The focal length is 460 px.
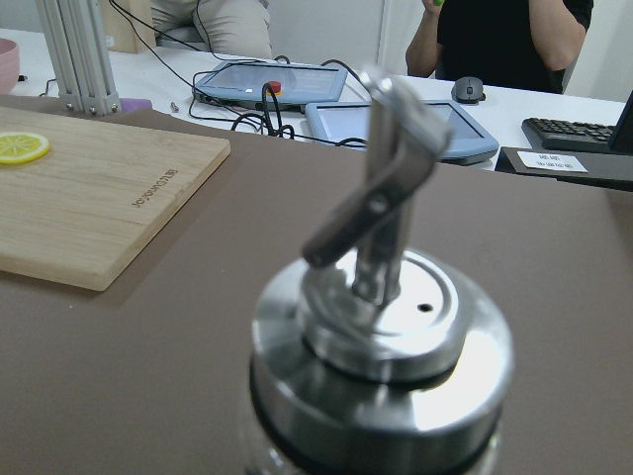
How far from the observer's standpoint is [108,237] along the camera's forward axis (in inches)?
13.86

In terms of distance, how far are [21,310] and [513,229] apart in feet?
1.306

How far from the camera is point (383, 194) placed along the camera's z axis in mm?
71

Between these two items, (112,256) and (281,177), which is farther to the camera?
(281,177)

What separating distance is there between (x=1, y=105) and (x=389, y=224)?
0.683 m

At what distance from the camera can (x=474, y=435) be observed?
7.8 centimetres

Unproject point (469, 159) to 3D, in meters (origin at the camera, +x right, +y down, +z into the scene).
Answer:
(0.241, -0.121, 0.728)

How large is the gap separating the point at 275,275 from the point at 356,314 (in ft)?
0.889

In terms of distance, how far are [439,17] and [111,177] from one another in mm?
1130

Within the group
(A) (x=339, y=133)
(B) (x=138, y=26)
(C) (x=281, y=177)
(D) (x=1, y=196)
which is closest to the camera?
(D) (x=1, y=196)

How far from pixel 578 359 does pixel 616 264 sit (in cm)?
12.9

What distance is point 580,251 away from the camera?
0.393 meters

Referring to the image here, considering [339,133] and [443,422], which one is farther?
[339,133]

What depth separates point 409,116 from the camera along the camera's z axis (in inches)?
2.58

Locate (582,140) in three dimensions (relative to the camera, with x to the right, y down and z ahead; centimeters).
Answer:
(45.0, -16.3, 77.7)

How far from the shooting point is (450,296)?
0.086 metres

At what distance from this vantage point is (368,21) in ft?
7.347

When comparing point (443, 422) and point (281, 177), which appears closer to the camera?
point (443, 422)

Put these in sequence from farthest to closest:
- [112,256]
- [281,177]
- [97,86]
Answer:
[97,86], [281,177], [112,256]

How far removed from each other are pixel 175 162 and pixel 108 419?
0.271m

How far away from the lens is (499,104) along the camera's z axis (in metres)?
0.995

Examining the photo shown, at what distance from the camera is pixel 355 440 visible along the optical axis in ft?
0.241

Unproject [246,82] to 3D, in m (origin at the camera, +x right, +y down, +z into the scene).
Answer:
(-0.148, -0.320, 0.955)
